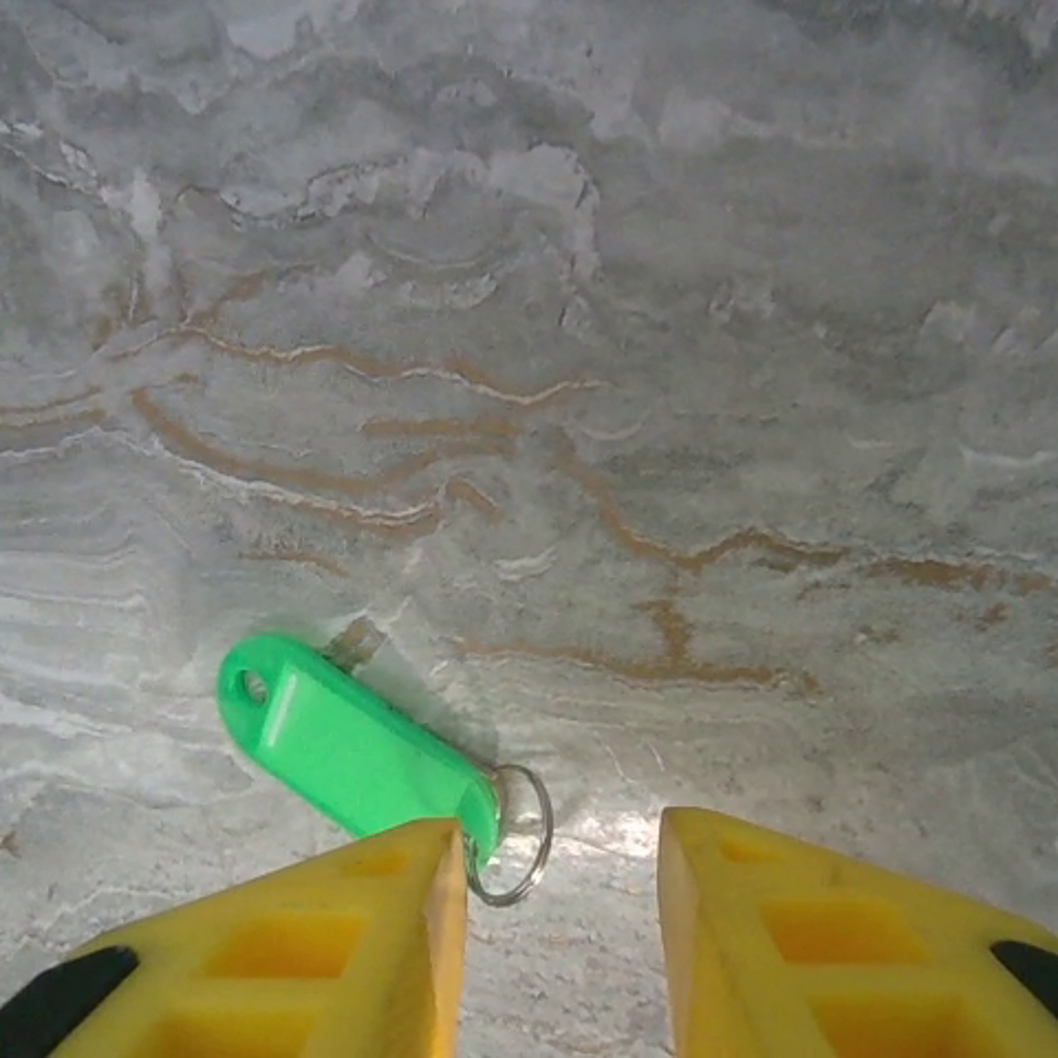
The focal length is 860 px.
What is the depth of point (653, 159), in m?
0.101
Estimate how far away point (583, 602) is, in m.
0.112
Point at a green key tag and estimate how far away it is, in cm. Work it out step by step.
Pixel: (358, 750)
Opposite edges: (219, 676), (545, 861)
Span in pixels = √((545 − 219)² + (861 − 676)²) = 375 px
Actual span ≈ 5.6 cm
Depth = focal length × actual span ÷ span in pixels = 860 × 5.6 ÷ 375 = 12.8 cm
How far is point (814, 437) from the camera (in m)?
0.100
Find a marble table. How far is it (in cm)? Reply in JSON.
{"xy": [838, 331], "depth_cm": 9.7}
